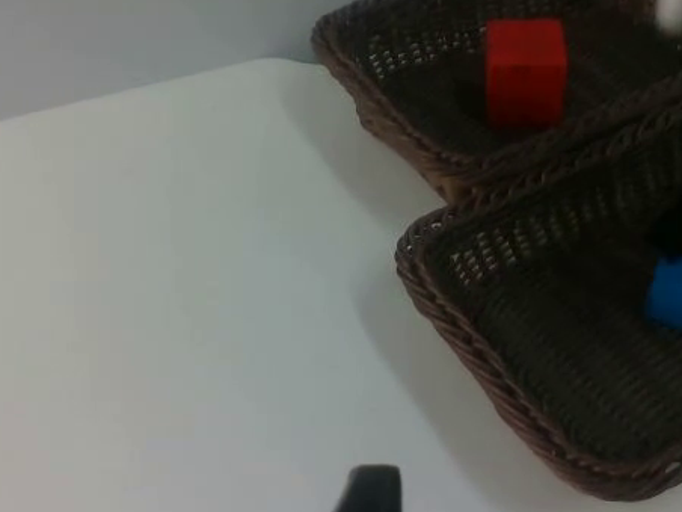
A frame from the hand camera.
depth from camera for pixel 153,133
Answer in centimetres.
Answer:
Roughly 66.9 centimeters from the viewpoint.
I want to know how far pixel 335,239 is from pixel 670,44. Answer in centimetres.
Answer:
29.6 centimeters
How far does pixel 371,425 lie from the point of view of this shot in centimetres?
Answer:
49.8 centimeters, roughly.
How far is pixel 470,80 from where the picture was taken in centimetres?
Answer:
Pixel 470,80 sits about 66.0 centimeters away.
Need the farther of pixel 670,44 and pixel 178,363 from the camera.
Answer:
It would be pixel 670,44.
In this picture, how far from the camera is pixel 335,239 in centimetres?
Answer:
Approximately 59.0 centimeters.
distance camera pixel 604,227
Answer in centimetres.
Answer:
55.5 centimeters or so.
Estimate how far pixel 470,80 lies from pixel 604,227 in the physical scene. Answer in centimetres.
Answer:
16.5 centimeters or so.
